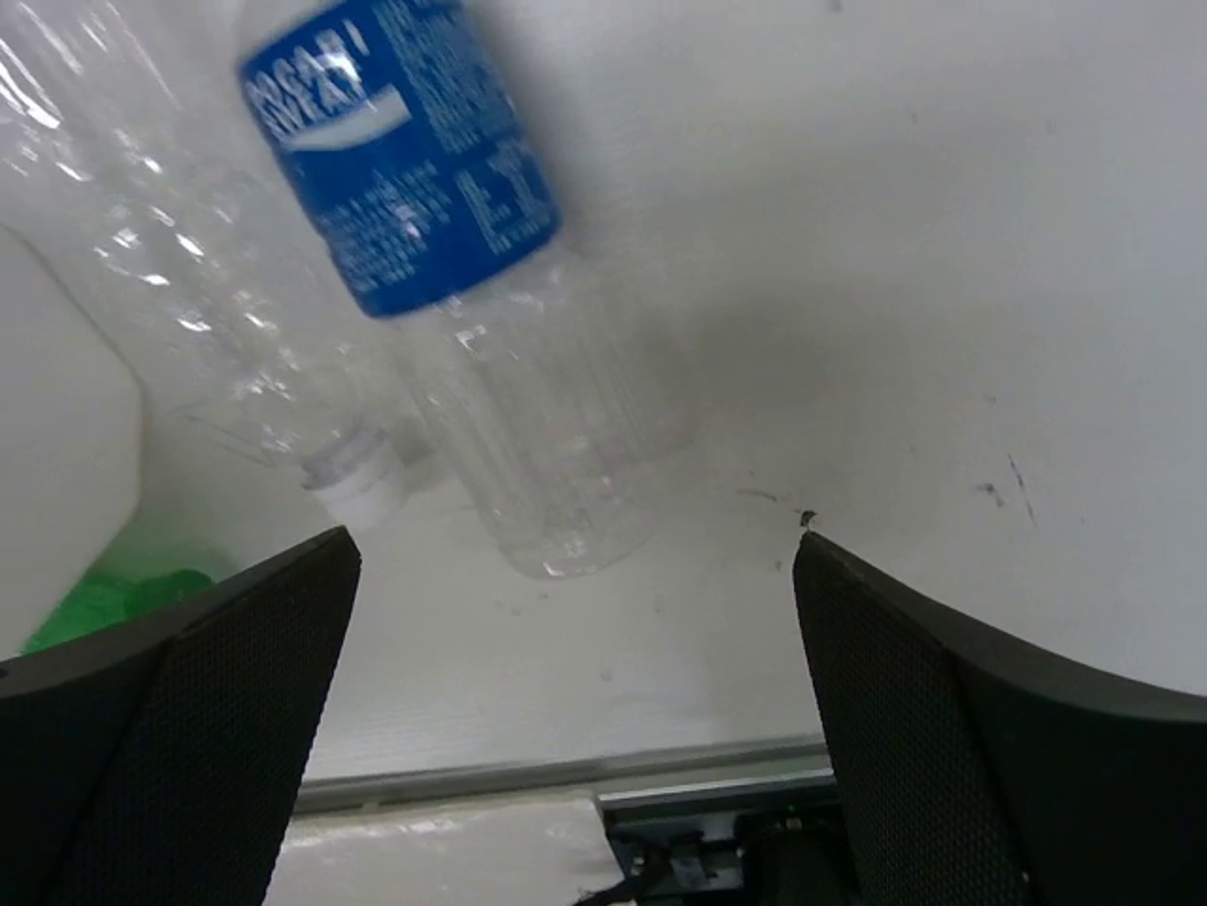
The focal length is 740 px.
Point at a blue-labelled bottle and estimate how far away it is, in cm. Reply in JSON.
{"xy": [383, 112], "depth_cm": 16.8}
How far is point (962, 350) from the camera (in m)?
0.25
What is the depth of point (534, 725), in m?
0.36
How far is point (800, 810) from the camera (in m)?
0.37
